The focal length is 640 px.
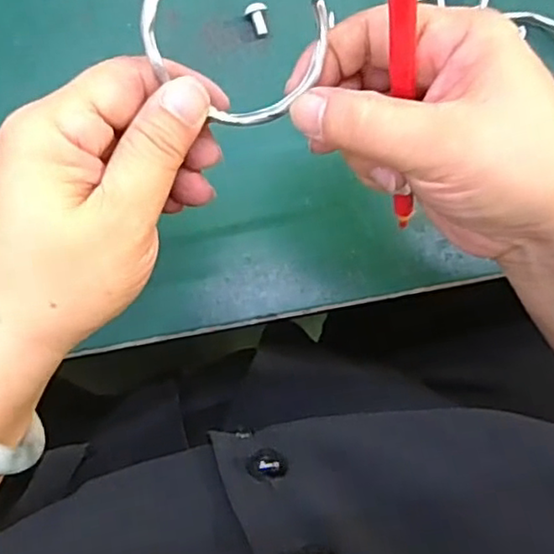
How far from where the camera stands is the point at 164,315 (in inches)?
12.85

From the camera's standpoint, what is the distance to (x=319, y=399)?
338 millimetres

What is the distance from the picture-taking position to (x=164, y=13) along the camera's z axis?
34.6 cm

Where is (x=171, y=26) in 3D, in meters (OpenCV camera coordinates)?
(-0.060, -0.141, 0.346)

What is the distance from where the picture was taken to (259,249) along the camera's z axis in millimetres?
335

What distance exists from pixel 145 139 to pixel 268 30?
182mm

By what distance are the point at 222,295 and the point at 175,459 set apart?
0.116 metres

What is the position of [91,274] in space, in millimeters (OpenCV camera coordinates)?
(-58, -1, 194)

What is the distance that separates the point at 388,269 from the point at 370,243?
16 millimetres

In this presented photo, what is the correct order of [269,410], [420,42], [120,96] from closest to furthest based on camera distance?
[120,96], [420,42], [269,410]

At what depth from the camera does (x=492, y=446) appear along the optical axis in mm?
221

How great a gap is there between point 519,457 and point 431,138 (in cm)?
10.4

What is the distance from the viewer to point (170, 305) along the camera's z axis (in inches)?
12.93

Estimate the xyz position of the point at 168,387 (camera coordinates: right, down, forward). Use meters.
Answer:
(-0.069, 0.067, 0.400)

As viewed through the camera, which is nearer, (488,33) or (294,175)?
(488,33)

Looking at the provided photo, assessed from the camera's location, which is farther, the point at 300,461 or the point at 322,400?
the point at 322,400

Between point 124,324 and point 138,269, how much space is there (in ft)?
0.404

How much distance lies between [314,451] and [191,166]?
0.108 meters

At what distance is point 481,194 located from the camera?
0.696 ft

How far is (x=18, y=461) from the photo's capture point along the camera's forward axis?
0.217 meters

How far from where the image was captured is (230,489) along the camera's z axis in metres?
0.206

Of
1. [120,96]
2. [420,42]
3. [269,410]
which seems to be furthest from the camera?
[269,410]
